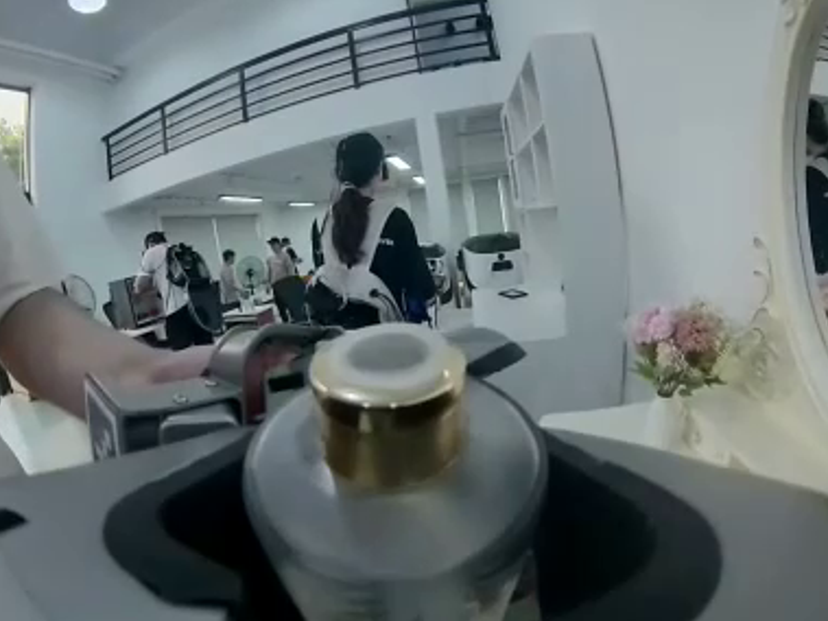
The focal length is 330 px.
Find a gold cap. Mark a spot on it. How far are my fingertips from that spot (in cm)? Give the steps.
Where the fingertips would meet: pixel (381, 427), depth: about 10.7 cm
Gold cap: pixel (387, 385), depth: about 7.0 cm
Forward = object depth - fingertip depth = 7.0 - 10.7 = -3.7 cm
Right of the fingertips: about 0.4 cm
Down from the fingertips: about -2.8 cm
Total distance = sqrt(forward^2 + right^2 + down^2) = sqrt((-3.7)^2 + 0.4^2 + (-2.8)^2) = 4.7 cm
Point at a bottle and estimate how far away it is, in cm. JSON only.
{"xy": [396, 479], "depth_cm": 7.0}
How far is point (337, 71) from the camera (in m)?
3.469
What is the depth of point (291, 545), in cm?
6.3
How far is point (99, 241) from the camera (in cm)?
448.1
